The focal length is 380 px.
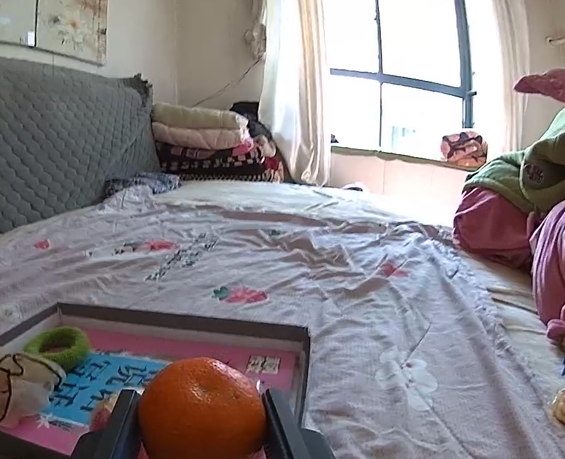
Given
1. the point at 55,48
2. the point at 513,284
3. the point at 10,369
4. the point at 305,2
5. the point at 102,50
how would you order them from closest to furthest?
the point at 10,369, the point at 513,284, the point at 55,48, the point at 102,50, the point at 305,2

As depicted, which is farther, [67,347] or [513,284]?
[513,284]

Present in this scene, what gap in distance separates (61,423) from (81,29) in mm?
1947

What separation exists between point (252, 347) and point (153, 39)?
8.566 feet

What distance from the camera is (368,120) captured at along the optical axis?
3.456 meters

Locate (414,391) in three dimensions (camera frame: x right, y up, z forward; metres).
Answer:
(0.130, -0.143, 0.317)

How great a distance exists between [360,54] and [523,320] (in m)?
3.376

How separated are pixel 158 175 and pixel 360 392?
1588mm

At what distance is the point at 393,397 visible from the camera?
30.1 cm

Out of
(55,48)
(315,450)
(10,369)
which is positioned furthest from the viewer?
(55,48)

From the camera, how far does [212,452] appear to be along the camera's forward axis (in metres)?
0.086

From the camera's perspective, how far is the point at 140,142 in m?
1.758

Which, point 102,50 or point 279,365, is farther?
point 102,50

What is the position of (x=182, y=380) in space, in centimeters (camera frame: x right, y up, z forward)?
(-2.7, -4.2, 9.6)

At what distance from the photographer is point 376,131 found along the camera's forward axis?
11.367 feet

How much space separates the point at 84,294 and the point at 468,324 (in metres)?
0.525

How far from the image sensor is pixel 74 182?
121.1cm

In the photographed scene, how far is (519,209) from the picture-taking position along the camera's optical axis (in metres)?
0.788

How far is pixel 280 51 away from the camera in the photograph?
260.1cm

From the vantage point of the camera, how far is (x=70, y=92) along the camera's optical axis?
123.2 cm

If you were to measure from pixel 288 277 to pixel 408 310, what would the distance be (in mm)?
196

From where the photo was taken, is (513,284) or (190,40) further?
(190,40)

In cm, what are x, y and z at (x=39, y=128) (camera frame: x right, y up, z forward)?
(-77.6, 37.9, 104.2)
